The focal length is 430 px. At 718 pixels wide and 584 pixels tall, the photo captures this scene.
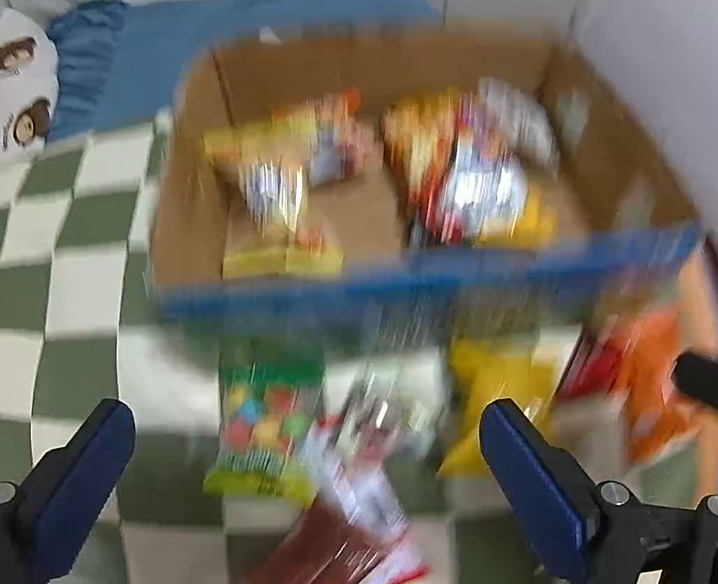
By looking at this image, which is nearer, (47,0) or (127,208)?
(127,208)

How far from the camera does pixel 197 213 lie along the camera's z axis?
267 mm

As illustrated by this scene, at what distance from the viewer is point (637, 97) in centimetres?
159.6

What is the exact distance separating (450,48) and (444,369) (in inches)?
10.69

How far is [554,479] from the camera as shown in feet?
0.251

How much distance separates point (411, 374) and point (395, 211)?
5.23 inches

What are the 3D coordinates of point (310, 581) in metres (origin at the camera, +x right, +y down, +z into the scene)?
(-0.026, 0.191, 0.237)

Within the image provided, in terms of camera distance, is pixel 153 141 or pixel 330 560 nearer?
pixel 330 560

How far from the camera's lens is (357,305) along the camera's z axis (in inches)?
8.13

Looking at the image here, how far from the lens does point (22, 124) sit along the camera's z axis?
79.7cm

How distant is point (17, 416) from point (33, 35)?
1300 mm

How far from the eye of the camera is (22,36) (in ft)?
2.714

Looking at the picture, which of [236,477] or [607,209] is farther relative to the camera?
[607,209]

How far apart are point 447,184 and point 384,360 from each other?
13.7cm

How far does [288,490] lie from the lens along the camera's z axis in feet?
0.849

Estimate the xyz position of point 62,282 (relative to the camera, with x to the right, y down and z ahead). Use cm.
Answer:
(-24.6, -0.6, 30.0)

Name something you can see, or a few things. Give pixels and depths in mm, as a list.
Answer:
- blue sheet [190, 33]: 1042 mm
- green candy bag [267, 425]: 272 mm
- bear-print pillow [15, 82]: 797 mm
- open cardboard box [190, 194]: 259 mm
- large noodle pack [469, 180]: 316 mm
- dark red pack [322, 566]: 242 mm

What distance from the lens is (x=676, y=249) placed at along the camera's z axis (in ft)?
0.667
